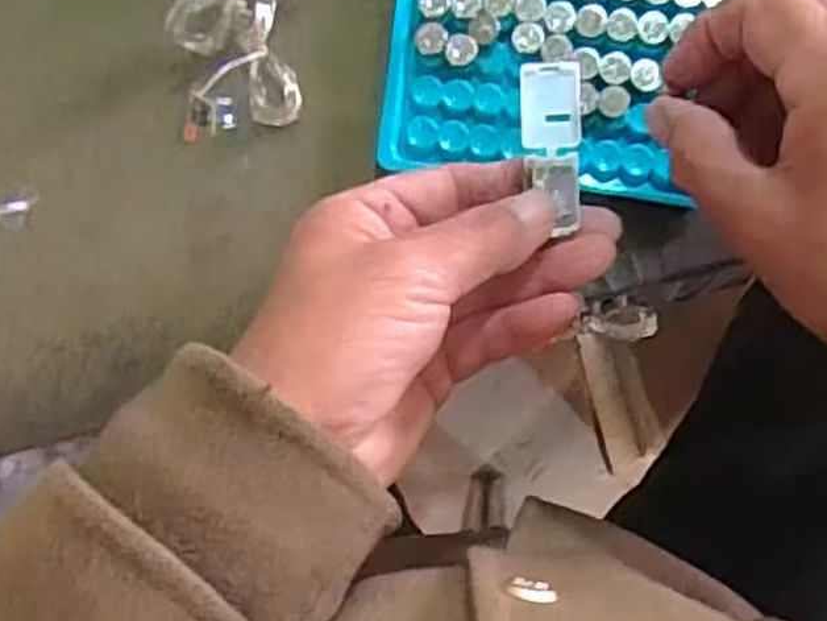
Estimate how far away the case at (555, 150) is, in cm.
30.4
